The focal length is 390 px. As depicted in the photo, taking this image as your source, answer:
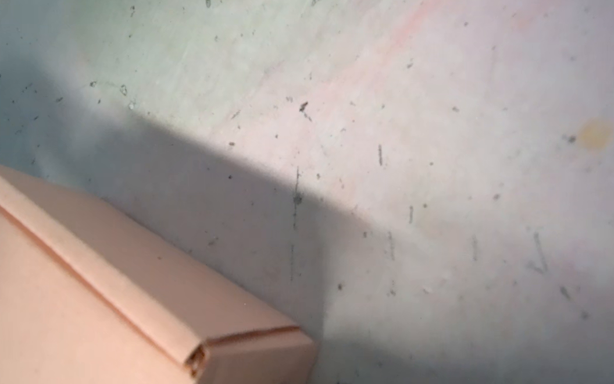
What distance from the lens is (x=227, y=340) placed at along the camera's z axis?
7.9 cm

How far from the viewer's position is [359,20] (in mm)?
118

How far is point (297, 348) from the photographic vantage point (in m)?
0.097

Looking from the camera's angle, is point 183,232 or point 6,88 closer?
point 183,232

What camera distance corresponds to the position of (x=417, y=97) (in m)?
0.106

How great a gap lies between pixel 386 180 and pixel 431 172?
1.1 cm

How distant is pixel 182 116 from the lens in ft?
0.471

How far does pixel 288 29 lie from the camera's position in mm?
129

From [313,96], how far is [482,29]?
0.049 metres

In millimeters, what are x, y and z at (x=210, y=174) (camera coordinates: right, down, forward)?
(-32, -5, 133)

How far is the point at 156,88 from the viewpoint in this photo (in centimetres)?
15.3

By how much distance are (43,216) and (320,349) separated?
78 mm

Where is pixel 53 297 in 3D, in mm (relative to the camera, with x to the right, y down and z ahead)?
(-59, 23, 92)

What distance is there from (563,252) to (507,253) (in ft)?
0.035

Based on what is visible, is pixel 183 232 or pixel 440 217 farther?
pixel 183 232

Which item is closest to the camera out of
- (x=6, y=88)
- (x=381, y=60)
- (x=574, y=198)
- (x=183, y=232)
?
(x=574, y=198)

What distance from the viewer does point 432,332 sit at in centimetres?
9.4

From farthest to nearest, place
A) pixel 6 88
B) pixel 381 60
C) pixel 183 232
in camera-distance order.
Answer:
pixel 6 88 > pixel 183 232 > pixel 381 60

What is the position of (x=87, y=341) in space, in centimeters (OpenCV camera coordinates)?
(-4.7, 3.0, 8.4)

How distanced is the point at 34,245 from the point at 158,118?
0.064 meters

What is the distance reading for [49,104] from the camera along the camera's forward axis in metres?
0.184

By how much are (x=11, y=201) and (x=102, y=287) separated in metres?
0.045

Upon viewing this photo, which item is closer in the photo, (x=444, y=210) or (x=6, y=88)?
(x=444, y=210)
